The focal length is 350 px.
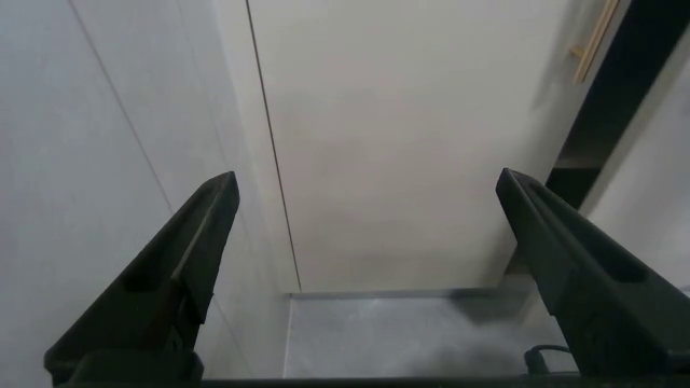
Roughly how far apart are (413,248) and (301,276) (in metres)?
0.216

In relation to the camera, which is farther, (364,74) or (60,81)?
(364,74)

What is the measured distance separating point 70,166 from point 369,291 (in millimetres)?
616

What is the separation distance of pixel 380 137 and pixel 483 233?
0.273m

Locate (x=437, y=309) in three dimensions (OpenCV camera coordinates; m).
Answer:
(0.199, 0.240, 0.753)

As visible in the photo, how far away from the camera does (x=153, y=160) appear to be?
0.217m

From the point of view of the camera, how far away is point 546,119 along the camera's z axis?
0.440 metres

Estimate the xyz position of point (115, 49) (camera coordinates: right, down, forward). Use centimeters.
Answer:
(-12.2, -7.9, 18.4)

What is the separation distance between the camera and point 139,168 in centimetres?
20.2

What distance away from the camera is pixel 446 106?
1.384ft

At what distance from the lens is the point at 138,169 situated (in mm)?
201

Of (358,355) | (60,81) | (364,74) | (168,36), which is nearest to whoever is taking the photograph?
(60,81)

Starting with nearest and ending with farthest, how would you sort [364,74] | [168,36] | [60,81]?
[60,81]
[168,36]
[364,74]

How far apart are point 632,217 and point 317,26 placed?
57.1 cm

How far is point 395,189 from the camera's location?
20.17 inches

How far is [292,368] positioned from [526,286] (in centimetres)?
51.5

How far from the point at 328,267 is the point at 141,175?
470 mm

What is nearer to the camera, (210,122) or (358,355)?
(210,122)

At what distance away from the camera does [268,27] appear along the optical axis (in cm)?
35.1

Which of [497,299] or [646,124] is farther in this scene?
[497,299]

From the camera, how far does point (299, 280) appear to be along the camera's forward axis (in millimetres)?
674

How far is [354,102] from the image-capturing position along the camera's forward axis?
413 mm

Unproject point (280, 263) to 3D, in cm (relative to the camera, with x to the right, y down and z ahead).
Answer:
(-11.5, 11.7, 63.1)
